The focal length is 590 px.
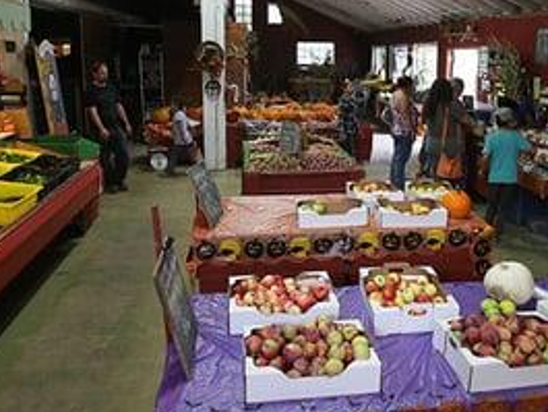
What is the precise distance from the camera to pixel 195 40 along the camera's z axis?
1476cm

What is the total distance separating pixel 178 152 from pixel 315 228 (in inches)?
279

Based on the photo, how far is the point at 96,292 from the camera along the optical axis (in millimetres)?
5795

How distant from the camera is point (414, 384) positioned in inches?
99.5

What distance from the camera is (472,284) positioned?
11.4ft

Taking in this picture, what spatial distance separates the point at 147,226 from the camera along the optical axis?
768 cm

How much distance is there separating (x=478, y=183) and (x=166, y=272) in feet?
20.8

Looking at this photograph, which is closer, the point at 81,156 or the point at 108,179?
the point at 81,156

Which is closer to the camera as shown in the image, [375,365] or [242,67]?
[375,365]

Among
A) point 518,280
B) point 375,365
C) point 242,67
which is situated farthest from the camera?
point 242,67

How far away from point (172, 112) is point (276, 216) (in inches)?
306

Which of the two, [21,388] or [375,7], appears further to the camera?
[375,7]

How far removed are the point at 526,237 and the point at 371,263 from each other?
3.57 meters

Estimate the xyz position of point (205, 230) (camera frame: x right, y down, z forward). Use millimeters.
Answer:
(-480, 173, 4429)

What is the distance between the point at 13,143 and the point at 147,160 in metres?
4.29

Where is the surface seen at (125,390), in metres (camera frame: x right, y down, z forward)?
(-0.97, 1.22, 4.19)

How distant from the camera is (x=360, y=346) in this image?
2.57 m

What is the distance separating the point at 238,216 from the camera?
470 cm

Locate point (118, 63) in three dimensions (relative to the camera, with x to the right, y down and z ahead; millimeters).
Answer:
(-3781, -3565, 15080)

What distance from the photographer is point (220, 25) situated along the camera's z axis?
34.0ft

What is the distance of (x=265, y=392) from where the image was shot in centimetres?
244

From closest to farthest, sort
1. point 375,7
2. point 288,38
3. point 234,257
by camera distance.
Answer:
point 234,257
point 375,7
point 288,38

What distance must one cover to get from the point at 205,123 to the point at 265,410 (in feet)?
28.8
